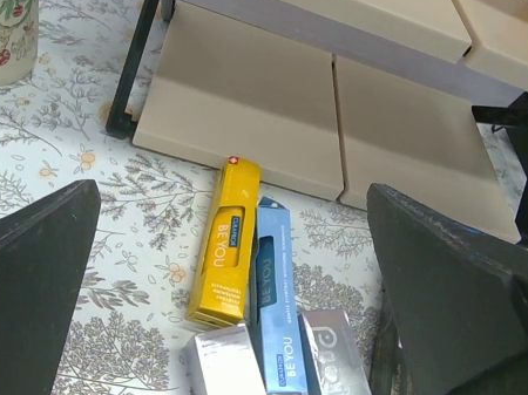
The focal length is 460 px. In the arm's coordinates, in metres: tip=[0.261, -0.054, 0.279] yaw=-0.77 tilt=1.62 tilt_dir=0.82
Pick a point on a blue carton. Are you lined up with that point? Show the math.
Blue carton: at (275, 326)
Spot straight below the gripper: (107, 392)
Gap right in the image ≈ 0.115 m
Gap up in the image ≈ 0.049 m
Image right, in the arm's axes = (cos(yaw), sin(yaw)) = (cos(-0.77), sin(-0.77)) = (0.718, -0.696)
Image up, in the arm's axes = (-sin(yaw), cos(yaw)) = (0.696, 0.718)
Move = gap right × image right + gap up × image up = 0.115 × (0.718, -0.696) + 0.049 × (0.696, 0.718) = (0.117, -0.045) m
Goal = tip + move = (0.261, -0.054) + (0.117, -0.045) = (0.378, -0.099) m
Distance to move = √(0.117² + (-0.045)²) = 0.125 m
Lined up (within 0.02 m)? 0.125 ≥ 0.02, so no
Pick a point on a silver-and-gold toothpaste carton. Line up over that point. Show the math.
Silver-and-gold toothpaste carton: at (337, 385)
Spot straight below the gripper: (107, 392)
Gap right in the image ≈ 0.166 m
Gap up in the image ≈ 0.012 m
Image right, in the arm's axes = (cos(yaw), sin(yaw)) = (cos(-0.77), sin(-0.77)) = (0.718, -0.696)
Image up, in the arm's axes = (-sin(yaw), cos(yaw)) = (0.696, 0.718)
Move = gap right × image right + gap up × image up = 0.166 × (0.718, -0.696) + 0.012 × (0.696, 0.718) = (0.128, -0.107) m
Goal = tip + move = (0.261, -0.054) + (0.128, -0.107) = (0.389, -0.161) m
Distance to move = √(0.128² + (-0.107)²) = 0.167 m
Lined up before the move (within 0.02 m)? 0.167 ≥ 0.02, so no
